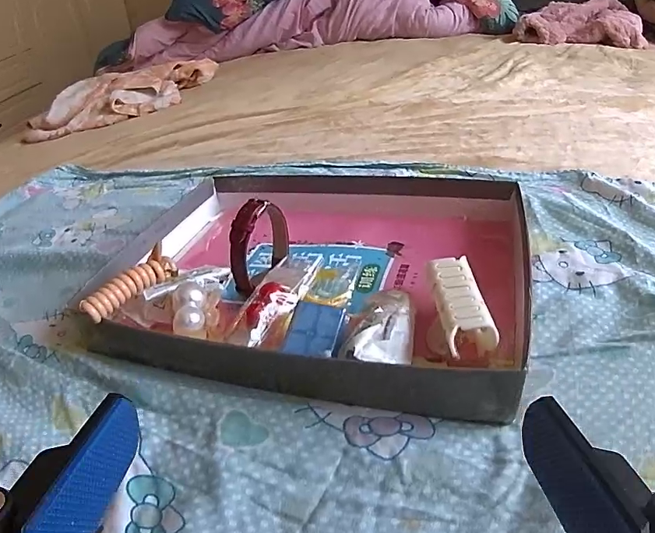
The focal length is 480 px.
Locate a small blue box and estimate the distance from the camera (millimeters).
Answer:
(311,327), 266 millimeters

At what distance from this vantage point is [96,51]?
245.9 cm

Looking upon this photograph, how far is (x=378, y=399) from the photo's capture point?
24.7 cm

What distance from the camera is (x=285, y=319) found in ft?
0.935

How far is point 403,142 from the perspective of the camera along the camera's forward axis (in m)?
0.590

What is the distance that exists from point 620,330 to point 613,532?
0.244 metres

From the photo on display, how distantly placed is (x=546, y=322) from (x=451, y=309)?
0.278 ft

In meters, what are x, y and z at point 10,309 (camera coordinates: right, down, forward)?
(-0.306, 0.041, 0.388)

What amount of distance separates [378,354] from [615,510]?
184 mm

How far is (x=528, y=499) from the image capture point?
19.2 centimetres

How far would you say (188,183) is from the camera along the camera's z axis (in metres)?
0.568

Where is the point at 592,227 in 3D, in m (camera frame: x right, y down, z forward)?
(0.227, -0.034, 0.366)

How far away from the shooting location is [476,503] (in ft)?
0.651

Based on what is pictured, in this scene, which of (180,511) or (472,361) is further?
(472,361)

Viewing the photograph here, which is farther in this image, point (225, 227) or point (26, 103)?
point (26, 103)

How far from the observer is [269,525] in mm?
206

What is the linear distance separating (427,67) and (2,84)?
85.14 inches
